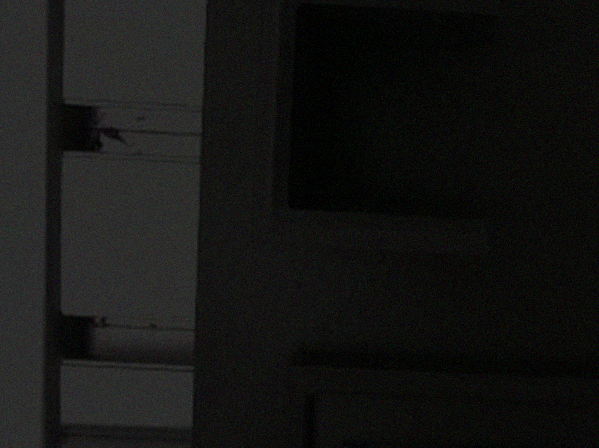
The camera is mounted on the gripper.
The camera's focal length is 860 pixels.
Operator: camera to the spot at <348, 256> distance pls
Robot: 157 millimeters
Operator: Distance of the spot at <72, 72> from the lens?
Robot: 167 millimeters
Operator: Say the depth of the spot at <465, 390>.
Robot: 148 millimeters
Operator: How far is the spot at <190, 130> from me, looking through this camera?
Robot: 166 millimeters
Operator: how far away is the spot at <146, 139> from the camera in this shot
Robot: 168 millimeters
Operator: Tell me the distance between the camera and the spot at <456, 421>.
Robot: 150 millimeters
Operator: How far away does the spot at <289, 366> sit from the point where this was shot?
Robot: 151 millimeters
